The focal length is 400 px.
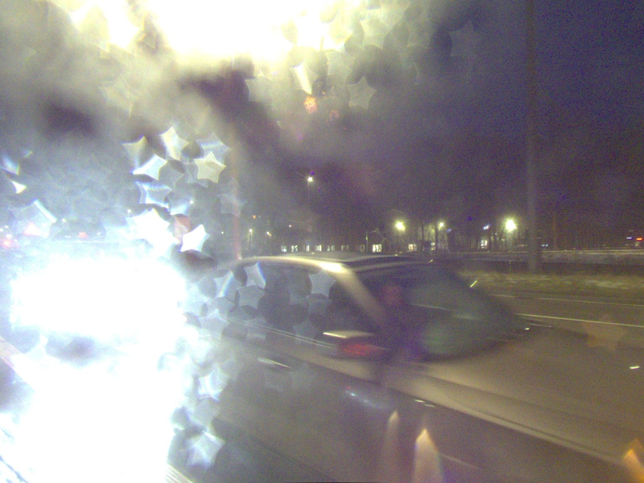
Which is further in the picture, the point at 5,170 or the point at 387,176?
the point at 387,176

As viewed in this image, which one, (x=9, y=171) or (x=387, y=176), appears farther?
(x=387, y=176)

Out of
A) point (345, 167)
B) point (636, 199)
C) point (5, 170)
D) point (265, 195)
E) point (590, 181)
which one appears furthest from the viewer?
point (265, 195)

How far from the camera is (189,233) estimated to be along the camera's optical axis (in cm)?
3080

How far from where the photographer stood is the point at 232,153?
8280 mm

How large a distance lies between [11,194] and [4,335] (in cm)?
2091

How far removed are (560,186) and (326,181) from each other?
3177cm

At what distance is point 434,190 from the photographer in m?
50.5

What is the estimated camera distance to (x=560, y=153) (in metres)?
46.1

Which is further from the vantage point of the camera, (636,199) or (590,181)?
(636,199)

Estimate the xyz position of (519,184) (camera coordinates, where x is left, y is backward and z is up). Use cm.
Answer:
(-2131, -4252, 593)

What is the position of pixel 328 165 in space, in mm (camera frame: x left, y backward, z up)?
(-1013, -62005, 11439)

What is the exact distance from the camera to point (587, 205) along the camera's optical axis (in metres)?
43.3

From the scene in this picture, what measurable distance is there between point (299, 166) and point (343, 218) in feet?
38.6

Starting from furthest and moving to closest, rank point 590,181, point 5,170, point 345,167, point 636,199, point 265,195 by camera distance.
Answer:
1. point 265,195
2. point 345,167
3. point 636,199
4. point 590,181
5. point 5,170

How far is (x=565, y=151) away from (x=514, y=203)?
691cm

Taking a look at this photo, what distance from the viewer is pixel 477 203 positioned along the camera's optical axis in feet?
163

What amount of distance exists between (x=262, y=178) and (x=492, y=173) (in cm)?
3748

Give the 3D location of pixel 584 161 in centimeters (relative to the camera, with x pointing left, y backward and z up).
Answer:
(-3017, -4510, 890)

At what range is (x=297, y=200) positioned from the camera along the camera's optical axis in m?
68.9

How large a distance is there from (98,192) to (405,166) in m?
41.4

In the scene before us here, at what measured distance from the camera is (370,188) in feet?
199

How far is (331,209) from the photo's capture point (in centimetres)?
6236
